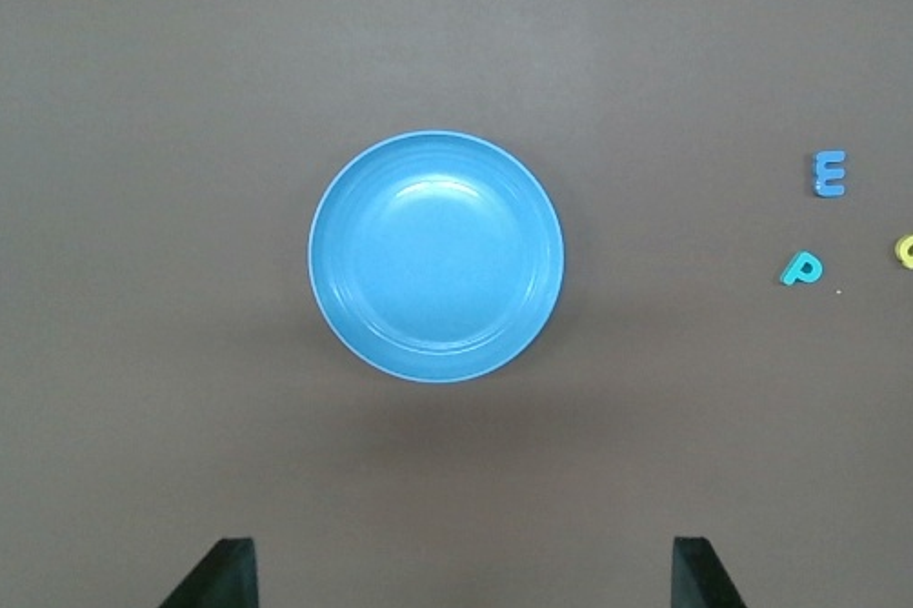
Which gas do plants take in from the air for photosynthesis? Carbon dioxide
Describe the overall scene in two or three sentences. A shiny blue plate sits empty on a plain grey-brown surface. Off to the right are a few small colourful pieces, including letters, with a yellow one partly cut off by the edge of the photo. Two dark gripper fingers poke in at the bottom.
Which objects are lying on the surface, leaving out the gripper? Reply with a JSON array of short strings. ["blue plate", "blue letter E", "teal letter P", "yellow piece cut off by the edge"]
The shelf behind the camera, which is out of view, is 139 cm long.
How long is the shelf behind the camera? 139 cm
how far r the fingers from the blue plate @ column 437, row 255
[cm] Digits only. 41.5
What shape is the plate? Round
